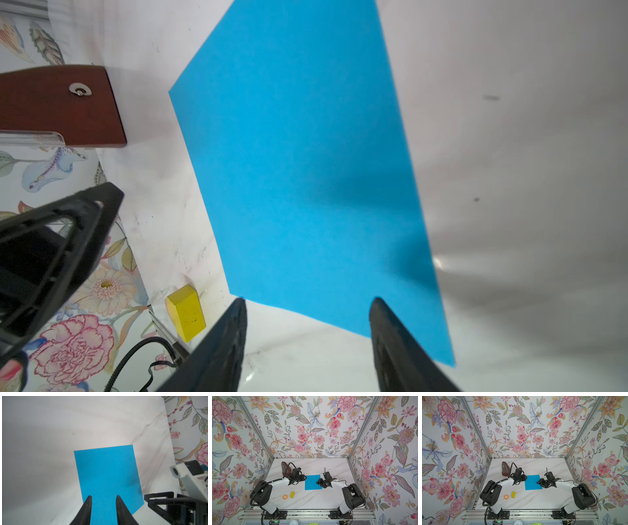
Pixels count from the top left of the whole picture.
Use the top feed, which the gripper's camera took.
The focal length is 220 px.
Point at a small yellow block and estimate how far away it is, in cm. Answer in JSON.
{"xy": [185, 312], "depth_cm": 29.6}
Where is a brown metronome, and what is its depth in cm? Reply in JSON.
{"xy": [60, 105], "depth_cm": 28.4}
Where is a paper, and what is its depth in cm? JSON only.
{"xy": [305, 153], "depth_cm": 12.2}
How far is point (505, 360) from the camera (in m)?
0.086
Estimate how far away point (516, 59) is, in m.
0.064
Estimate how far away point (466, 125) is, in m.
0.075
